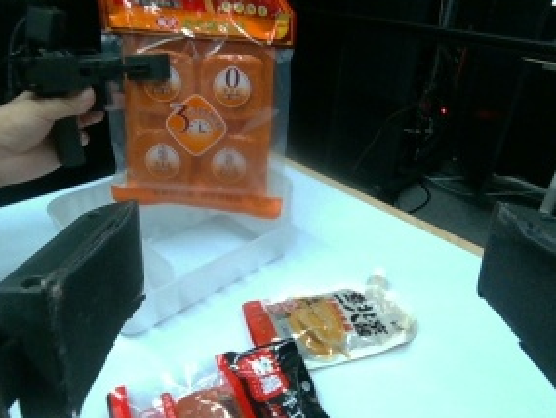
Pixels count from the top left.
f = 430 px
In this image, is the spot at pixel (318,141) over 410 cm away from the camera? True or false?
Answer: False
Identify whichever of the tray at (190,245) and the bag at (198,98) lies farther from the camera.
Answer: Of the pair the tray at (190,245) and the bag at (198,98), the one farther out is the tray.
How much farther from the viewer is the spot at pixel (354,32) than the spot at pixel (176,317) in cm?
Answer: The extra depth of the spot at pixel (354,32) over the spot at pixel (176,317) is 111.9 cm.
Okay, the spot at pixel (201,219) versus the spot at pixel (217,40): which one's closer to the camera?
Answer: In this photo, of the spot at pixel (201,219) and the spot at pixel (217,40), the one closer to the camera is the spot at pixel (217,40).
What's the range from the camera to the spot at pixel (194,401) in cm?
Answer: The spot at pixel (194,401) sits 31.5 cm from the camera.
Range to the spot at pixel (377,190) in cm?
Answer: Looking through the camera, the spot at pixel (377,190) is about 181.9 cm away.
